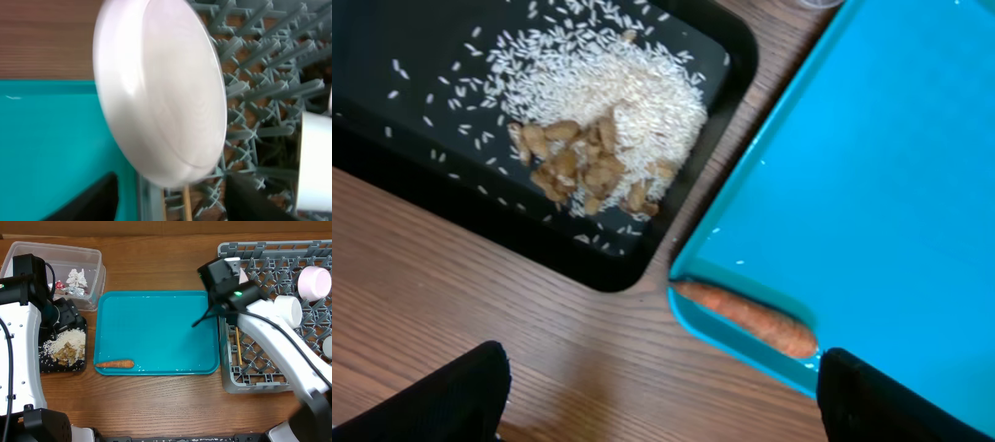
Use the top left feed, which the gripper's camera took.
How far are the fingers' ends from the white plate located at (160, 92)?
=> roughly 52 mm
